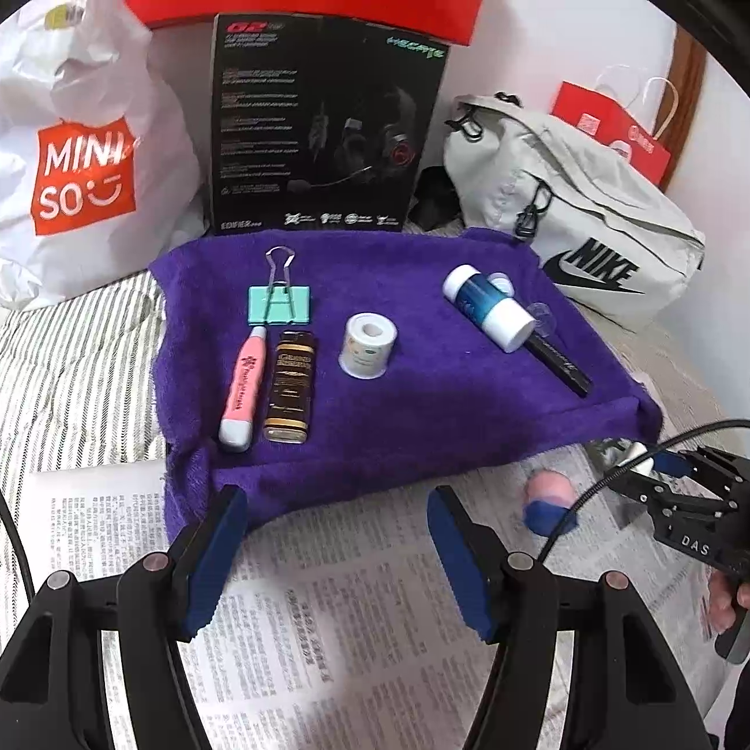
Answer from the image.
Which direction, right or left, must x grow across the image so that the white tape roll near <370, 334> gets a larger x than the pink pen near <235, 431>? right
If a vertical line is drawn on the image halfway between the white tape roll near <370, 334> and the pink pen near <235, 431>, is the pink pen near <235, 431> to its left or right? left
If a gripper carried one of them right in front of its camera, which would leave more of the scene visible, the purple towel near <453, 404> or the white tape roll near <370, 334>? the white tape roll
